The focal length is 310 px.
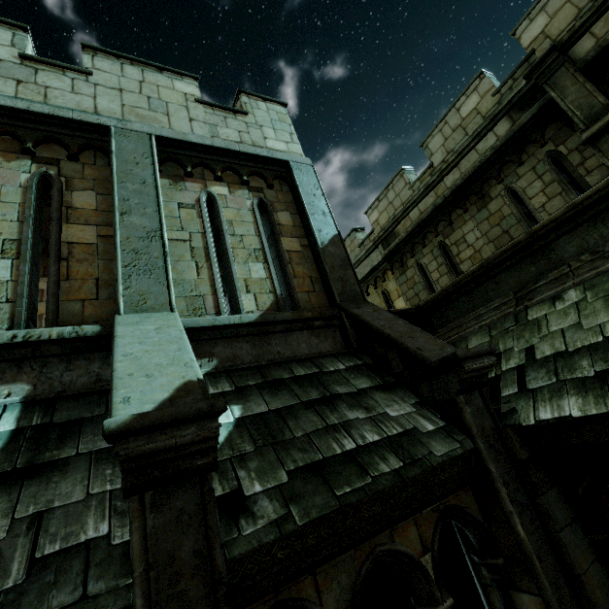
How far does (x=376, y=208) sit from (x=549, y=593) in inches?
418

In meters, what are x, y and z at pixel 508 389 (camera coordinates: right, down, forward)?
(2.50, 1.05, 3.82)

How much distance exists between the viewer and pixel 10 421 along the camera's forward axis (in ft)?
9.04

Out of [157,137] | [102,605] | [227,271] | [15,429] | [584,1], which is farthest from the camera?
[584,1]

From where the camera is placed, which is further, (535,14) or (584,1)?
(535,14)

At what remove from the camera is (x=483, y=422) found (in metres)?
3.49

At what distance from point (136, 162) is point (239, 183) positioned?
1.77 metres

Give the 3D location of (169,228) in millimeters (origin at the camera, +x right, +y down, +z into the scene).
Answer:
(-2094, -1178, 4820)

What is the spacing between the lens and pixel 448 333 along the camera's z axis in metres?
5.58

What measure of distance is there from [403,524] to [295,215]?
17.0 ft

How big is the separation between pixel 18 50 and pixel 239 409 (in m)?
6.69

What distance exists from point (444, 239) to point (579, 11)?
5137mm

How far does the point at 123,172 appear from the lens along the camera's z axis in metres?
4.65

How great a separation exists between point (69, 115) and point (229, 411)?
16.7ft

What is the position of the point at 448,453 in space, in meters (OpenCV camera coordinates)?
(1.47, 1.52, 3.18)

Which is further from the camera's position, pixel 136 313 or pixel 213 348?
pixel 213 348

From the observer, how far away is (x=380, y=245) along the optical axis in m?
11.4

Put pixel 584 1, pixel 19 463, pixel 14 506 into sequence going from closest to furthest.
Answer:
pixel 14 506 → pixel 19 463 → pixel 584 1

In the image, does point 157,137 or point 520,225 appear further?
point 520,225

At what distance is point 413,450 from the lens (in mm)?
3153

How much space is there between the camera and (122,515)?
85.4 inches

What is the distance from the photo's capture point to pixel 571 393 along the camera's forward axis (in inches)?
124

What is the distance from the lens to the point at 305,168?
21.8ft
